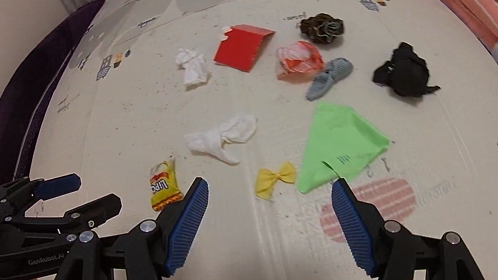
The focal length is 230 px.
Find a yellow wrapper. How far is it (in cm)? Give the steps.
Pixel: (275, 177)
Opposite edges: (254, 187), (296, 175)
Apparent size = √((296 - 254)² + (187 - 175)²) = 44 px
Real size ≈ 6.7 cm
Depth = focal length × real size / apparent size = 230 × 6.7 / 44 = 35.0 cm
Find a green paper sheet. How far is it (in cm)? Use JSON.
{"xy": [338, 146], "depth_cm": 36.0}
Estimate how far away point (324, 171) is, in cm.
34.0
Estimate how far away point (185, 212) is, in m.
0.09
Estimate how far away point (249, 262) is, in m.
0.28
